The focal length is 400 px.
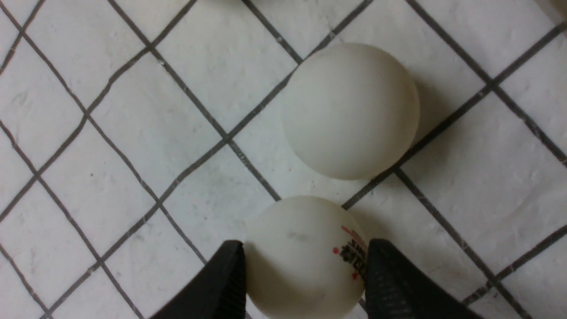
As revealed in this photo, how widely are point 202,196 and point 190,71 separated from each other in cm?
4.9

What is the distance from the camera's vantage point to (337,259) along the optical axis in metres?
0.11

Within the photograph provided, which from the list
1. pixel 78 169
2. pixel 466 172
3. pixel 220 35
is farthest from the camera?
pixel 78 169

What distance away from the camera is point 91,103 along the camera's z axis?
172mm

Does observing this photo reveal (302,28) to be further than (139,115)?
No

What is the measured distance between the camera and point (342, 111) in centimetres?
10.5

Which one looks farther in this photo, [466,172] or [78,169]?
[78,169]

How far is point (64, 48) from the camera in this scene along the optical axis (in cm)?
17.5

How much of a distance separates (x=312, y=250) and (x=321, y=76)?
0.154ft

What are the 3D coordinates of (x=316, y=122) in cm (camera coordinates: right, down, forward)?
(0.7, -1.2, 10.9)

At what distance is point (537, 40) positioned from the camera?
4.75 inches

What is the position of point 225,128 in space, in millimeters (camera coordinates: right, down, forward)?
(-25, -15, 154)

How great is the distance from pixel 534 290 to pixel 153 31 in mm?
164

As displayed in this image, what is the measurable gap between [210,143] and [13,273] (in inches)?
4.63

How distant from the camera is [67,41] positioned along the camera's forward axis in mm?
175

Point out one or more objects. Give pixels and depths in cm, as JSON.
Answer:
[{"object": "logo-printed ball", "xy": [305, 266], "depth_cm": 10.8}]

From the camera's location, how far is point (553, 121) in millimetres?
120

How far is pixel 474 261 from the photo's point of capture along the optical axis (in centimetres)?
12.8
